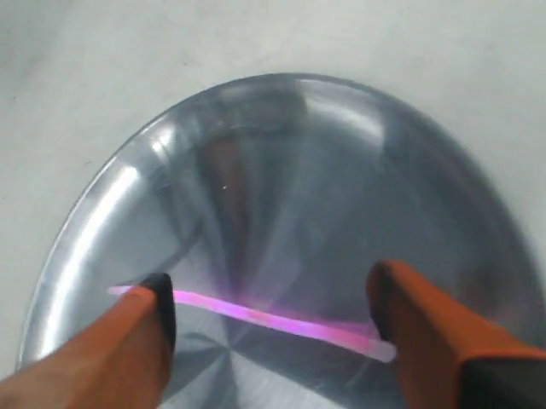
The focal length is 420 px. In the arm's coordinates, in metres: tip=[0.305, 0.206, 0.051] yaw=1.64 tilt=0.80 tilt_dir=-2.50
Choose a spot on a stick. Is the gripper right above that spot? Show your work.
Stick: pixel (281, 320)
Where the gripper would land: (336, 306)
Error right in the picture ≈ -0.023 m
Error up in the picture ≈ -0.006 m
Picture right, in the arm's axes = (cos(yaw), sin(yaw)) = (cos(1.64), sin(1.64)) = (-0.069, 0.998)
Picture up, in the arm's axes = (-sin(yaw), cos(yaw)) = (-0.998, -0.069)
Move = error right × picture right + error up × picture up = -0.023 × (-0.069, 0.998) + (-0.006) × (-0.998, -0.069) = (0.008, -0.023) m
New position = tip + move = (0.305, 0.206) + (0.008, -0.023) = (0.313, 0.183) m
Distance to move = √(0.008² + (-0.023)²) = 0.024 m
Lined up (within 0.02 m)? 0.024 ≥ 0.02, so no
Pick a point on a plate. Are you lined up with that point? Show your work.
Plate: pixel (341, 153)
Where the gripper would land: (336, 306)
Error right in the picture ≈ 0.005 m
Error up in the picture ≈ 0.061 m
Picture right, in the arm's axes = (cos(yaw), sin(yaw)) = (cos(1.64), sin(1.64)) = (-0.069, 0.998)
Picture up, in the arm's axes = (-sin(yaw), cos(yaw)) = (-0.998, -0.069)
Move = error right × picture right + error up × picture up = 0.005 × (-0.069, 0.998) + 0.061 × (-0.998, -0.069) = (-0.061, 0.001) m
New position = tip + move = (0.305, 0.206) + (-0.061, 0.001) = (0.244, 0.207) m
Distance to move = √((-0.061)² + 0.001²) = 0.061 m
Lined up (within 0.02 m)? 0.061 ≥ 0.02, so no
